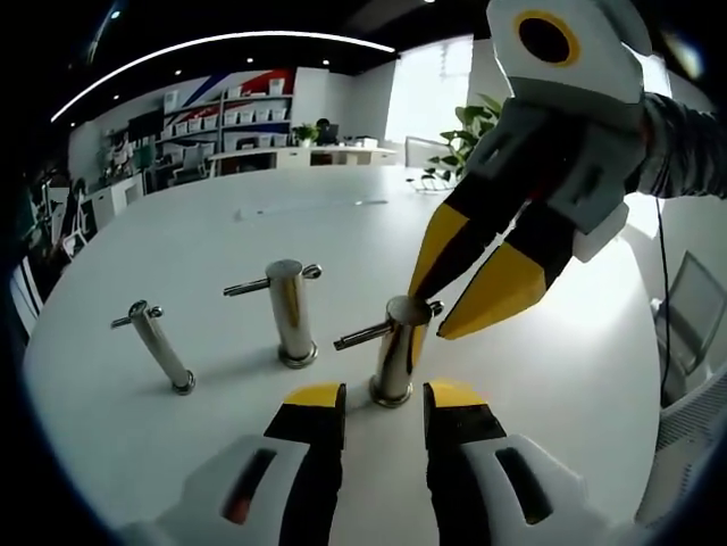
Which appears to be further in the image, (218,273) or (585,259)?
(218,273)

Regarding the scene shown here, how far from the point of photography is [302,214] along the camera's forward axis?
0.376 meters

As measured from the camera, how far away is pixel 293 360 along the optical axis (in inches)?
5.48

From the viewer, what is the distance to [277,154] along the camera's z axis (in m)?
2.303

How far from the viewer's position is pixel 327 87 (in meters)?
4.017

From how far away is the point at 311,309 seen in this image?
7.41 inches

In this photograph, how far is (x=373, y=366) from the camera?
15.0 centimetres

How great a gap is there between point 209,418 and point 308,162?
9.519 ft

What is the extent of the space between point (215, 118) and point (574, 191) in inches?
213.87

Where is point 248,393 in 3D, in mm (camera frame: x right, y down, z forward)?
(-78, 69, 117)

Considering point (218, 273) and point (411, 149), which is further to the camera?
point (411, 149)

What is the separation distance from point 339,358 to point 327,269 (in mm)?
113

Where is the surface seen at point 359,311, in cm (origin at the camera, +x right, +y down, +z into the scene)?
(-1.6, 2.7, 19.5)

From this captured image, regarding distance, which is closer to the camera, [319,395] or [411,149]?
[319,395]

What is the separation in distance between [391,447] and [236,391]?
9.5cm

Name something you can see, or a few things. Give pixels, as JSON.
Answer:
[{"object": "thin silver wire cotter pin", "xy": [361, 334]}]

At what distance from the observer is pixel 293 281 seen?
111 mm

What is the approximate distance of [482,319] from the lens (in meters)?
0.086
